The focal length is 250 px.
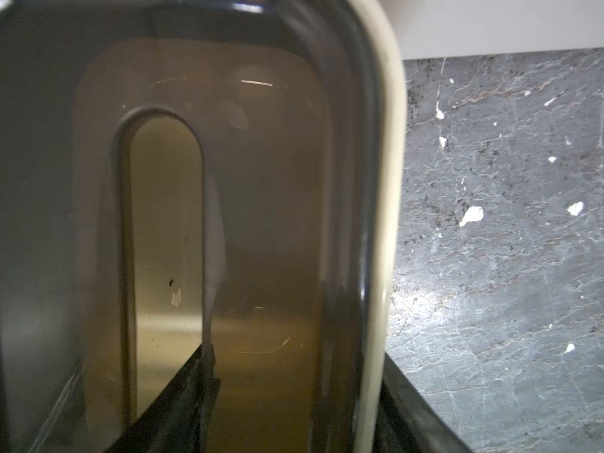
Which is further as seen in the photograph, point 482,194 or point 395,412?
point 482,194

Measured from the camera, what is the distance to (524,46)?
123 mm

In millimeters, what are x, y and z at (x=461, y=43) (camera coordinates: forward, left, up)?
(120, -74, 80)

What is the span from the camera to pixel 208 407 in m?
0.085

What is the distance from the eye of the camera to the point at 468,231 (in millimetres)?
136

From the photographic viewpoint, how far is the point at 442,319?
14.3 cm

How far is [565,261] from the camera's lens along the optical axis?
5.57 inches

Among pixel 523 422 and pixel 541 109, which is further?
pixel 523 422

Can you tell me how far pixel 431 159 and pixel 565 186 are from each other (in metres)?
0.070

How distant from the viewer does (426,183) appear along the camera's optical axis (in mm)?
131

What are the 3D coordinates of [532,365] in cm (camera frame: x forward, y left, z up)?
(15.0, -12.6, -7.2)

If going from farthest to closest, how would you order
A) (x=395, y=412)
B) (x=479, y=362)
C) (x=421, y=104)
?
1. (x=479, y=362)
2. (x=421, y=104)
3. (x=395, y=412)

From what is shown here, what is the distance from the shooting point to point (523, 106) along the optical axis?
128 millimetres

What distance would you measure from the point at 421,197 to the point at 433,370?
0.090 m

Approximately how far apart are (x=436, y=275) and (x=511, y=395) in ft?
0.263

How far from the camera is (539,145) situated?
0.430 ft

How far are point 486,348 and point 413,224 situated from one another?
0.078 metres
